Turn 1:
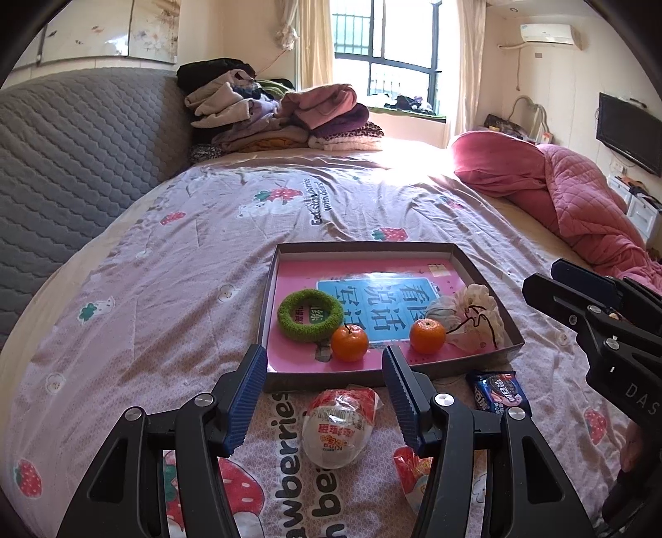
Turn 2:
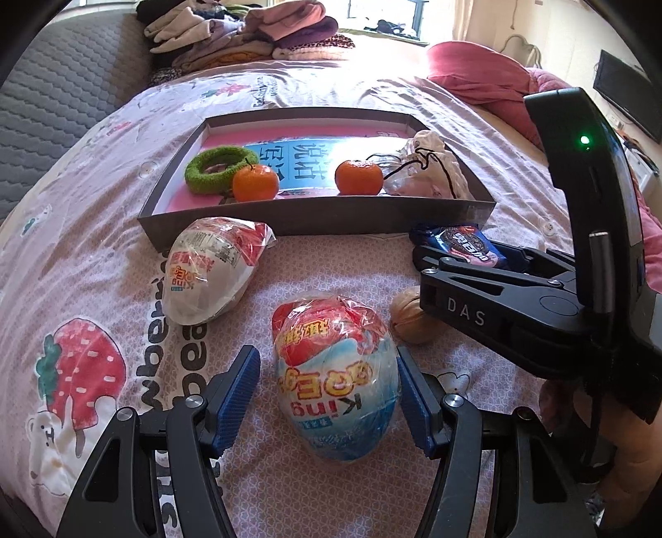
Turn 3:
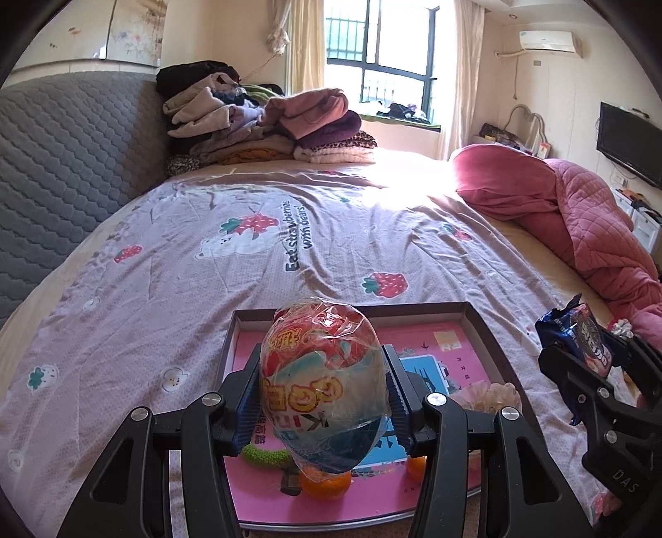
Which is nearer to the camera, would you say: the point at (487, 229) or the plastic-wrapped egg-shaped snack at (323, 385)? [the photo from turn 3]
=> The plastic-wrapped egg-shaped snack at (323, 385)
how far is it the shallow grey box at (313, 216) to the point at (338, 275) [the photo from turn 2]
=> Approximately 4.8 cm
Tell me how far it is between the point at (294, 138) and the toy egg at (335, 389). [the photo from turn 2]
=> Approximately 30.2 cm
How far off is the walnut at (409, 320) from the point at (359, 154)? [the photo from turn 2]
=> Approximately 21.8 cm
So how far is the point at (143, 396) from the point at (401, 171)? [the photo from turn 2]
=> Approximately 24.6 cm
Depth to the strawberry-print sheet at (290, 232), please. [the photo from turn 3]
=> Approximately 47.3 cm
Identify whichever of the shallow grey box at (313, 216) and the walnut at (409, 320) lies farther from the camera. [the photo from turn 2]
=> The shallow grey box
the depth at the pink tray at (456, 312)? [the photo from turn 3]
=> Approximately 31.1 cm
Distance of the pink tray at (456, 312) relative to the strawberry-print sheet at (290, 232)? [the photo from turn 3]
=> Approximately 32.2 cm
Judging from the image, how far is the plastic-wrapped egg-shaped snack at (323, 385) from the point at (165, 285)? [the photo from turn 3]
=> Approximately 36.0 cm
